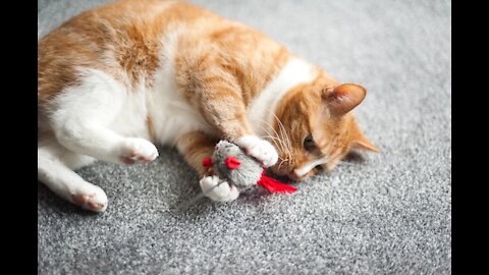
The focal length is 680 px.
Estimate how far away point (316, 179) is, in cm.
85.4
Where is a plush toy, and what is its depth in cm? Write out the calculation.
Position in the image: (241, 169)
Edges: (212, 155), (292, 191)
Size in pixels = sqrt((292 - 212)^2 + (191 - 155)^2) = 88 px
Physical size ≈ 10.0 cm
Depth = focal length * physical size / size in pixels = 680 * 10.0 / 88 = 77.3 cm
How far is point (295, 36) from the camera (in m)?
1.13
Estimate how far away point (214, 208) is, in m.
0.79
